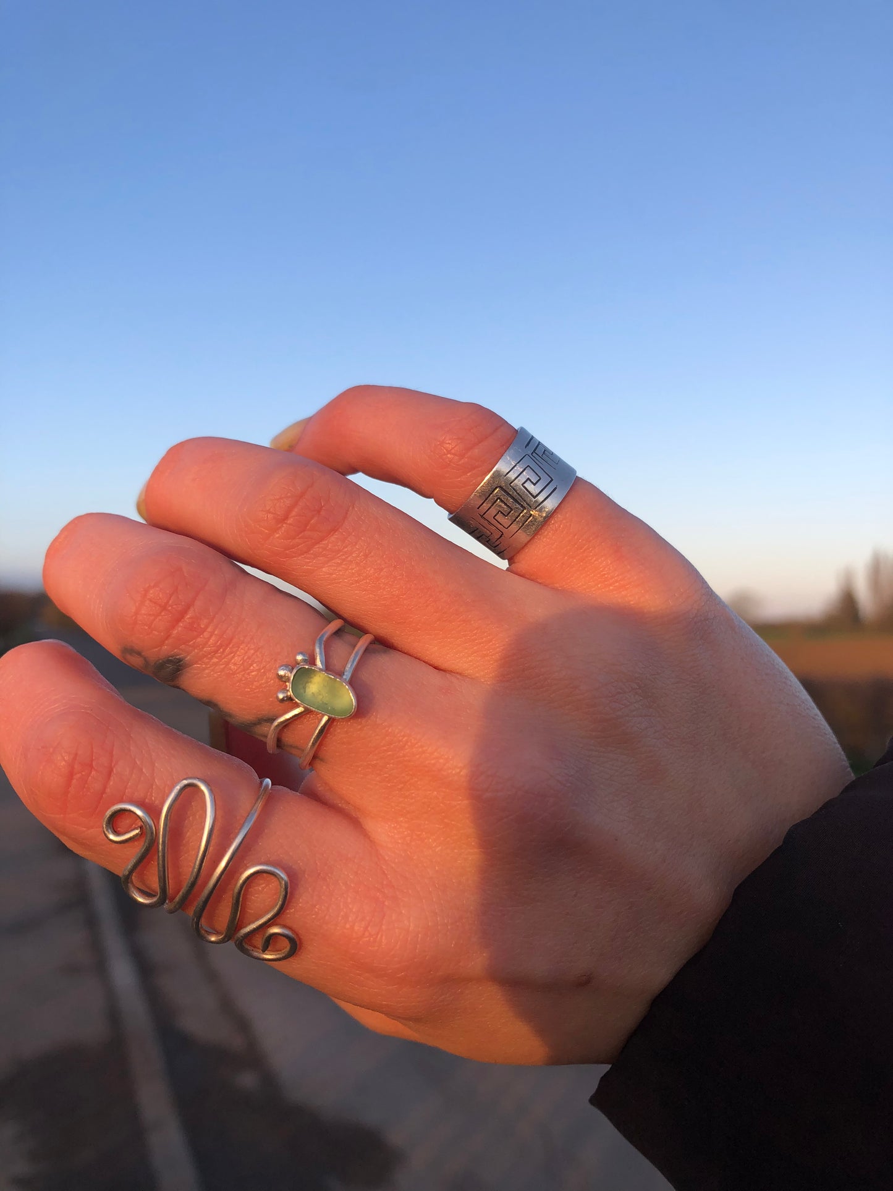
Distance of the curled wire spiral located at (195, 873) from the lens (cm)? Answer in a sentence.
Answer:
Along the camera's viewing axis, the curled wire spiral located at (195, 873) is 10.5cm out.
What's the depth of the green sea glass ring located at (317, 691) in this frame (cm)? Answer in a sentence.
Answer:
From where the picture was taken, the green sea glass ring located at (317, 691) is about 10.8cm away.
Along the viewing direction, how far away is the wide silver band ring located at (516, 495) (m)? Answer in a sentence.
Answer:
The wide silver band ring located at (516, 495) sits 0.124m from the camera.
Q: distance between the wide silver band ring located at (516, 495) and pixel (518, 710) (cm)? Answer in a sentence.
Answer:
The segment joining the wide silver band ring located at (516, 495) and pixel (518, 710) has a length of 3.3cm.
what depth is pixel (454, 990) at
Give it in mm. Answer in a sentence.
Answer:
Pixel (454, 990) is at a depth of 114mm.
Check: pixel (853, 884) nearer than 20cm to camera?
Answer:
yes
